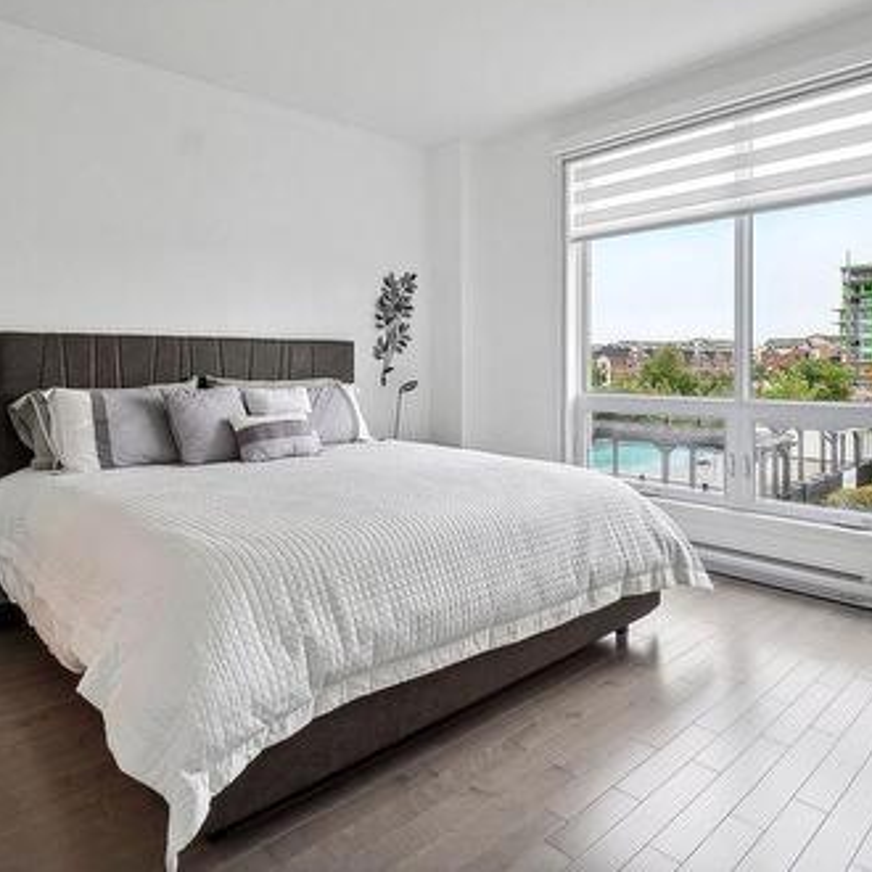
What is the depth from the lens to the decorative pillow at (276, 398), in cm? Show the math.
Edge pixels: (242, 401), (310, 400)
Actual span across the line of sight ≈ 32.9 cm
Span in pixels = √((310 − 242)² + (401 − 400)²) = 68 px
Focal length ≈ 680 px
Depth = focal length × actual span / span in pixels = 680 × 32.9 / 68 = 329.0 cm
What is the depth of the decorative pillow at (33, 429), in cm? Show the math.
Edge pixels: (28, 391), (37, 469)
Actual span across the line of sight ≈ 34.3 cm
Span in pixels = √((37 − 28)² + (469 − 391)²) = 79 px
Depth = focal length × actual span / span in pixels = 680 × 34.3 / 79 = 295.2 cm
